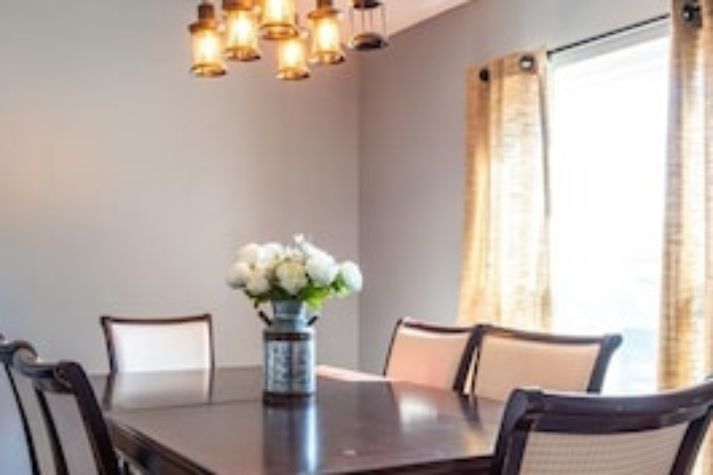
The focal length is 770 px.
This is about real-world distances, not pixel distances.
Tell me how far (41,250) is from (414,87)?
84.7 inches

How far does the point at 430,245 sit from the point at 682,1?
1.63m

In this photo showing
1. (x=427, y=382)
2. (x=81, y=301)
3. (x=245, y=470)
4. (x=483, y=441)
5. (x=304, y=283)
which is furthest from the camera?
(x=81, y=301)

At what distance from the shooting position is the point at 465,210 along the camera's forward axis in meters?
3.91

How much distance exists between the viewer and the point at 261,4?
2192 mm

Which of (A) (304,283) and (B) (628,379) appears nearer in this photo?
(A) (304,283)

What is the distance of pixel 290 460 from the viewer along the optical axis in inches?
58.2

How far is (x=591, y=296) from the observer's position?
11.6ft

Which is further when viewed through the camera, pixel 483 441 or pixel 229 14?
pixel 229 14

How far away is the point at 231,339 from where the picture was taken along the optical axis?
4119mm

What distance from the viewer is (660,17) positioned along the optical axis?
3243 millimetres

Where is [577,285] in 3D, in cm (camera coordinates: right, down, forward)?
(92, 23, 360)

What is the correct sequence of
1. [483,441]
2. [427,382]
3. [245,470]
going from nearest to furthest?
[245,470] < [483,441] < [427,382]

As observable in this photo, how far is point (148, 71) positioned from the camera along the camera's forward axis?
3881 mm

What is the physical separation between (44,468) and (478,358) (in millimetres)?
1502

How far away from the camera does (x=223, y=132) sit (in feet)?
13.6

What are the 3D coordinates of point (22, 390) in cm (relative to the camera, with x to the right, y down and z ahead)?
(-91, 41, 195)

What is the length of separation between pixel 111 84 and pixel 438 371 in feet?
7.00

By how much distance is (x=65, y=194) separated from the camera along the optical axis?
3.56m

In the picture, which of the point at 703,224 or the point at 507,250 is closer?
the point at 703,224

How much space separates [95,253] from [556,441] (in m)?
2.87

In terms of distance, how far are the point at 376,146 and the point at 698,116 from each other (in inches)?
75.2

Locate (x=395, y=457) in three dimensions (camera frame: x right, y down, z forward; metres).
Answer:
(0.07, 0.44, 1.55)
